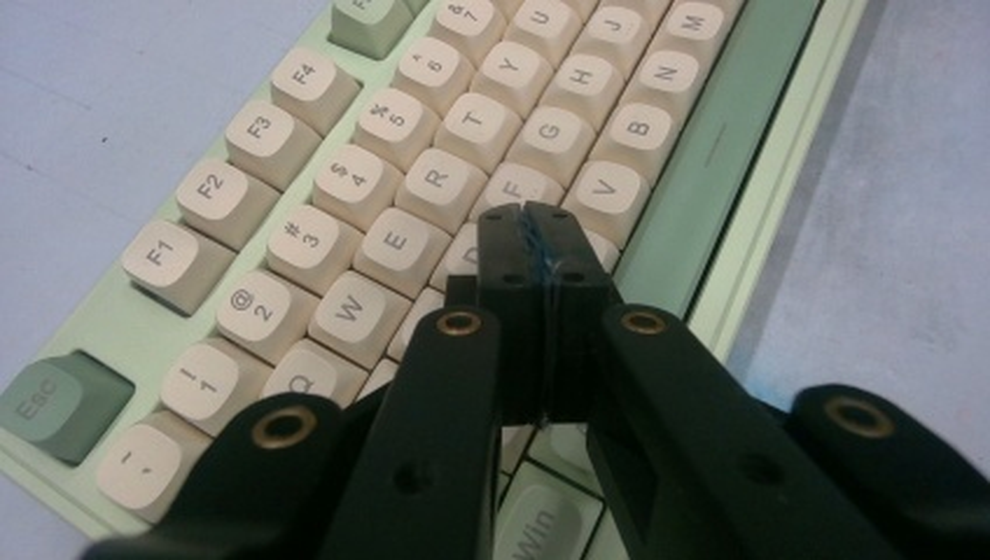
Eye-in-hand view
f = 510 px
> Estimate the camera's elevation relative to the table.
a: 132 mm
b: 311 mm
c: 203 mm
a
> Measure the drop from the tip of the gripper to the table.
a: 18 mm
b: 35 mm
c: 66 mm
b
